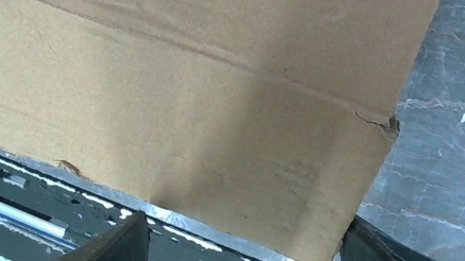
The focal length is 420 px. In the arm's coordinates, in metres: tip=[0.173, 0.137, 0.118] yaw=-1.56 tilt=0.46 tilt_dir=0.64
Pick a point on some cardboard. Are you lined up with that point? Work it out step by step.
Cardboard: pixel (216, 67)
Where the gripper would land: (242, 224)
Error right in the image ≈ -0.007 m
Error up in the image ≈ 0.056 m
Image right, in the arm's axes = (cos(yaw), sin(yaw)) = (cos(-1.56), sin(-1.56)) = (0.011, -1.000)
Image up, in the arm's axes = (-sin(yaw), cos(yaw)) = (1.000, 0.011)
Move = error right × image right + error up × image up = -0.007 × (0.011, -1.000) + 0.056 × (1.000, 0.011) = (0.056, 0.008) m
New position = tip + move = (0.173, 0.137) + (0.056, 0.008) = (0.229, 0.145) m
Distance to move = √(0.056² + 0.008²) = 0.057 m
Lined up (within 0.02 m)? 0.057 ≥ 0.02, so no
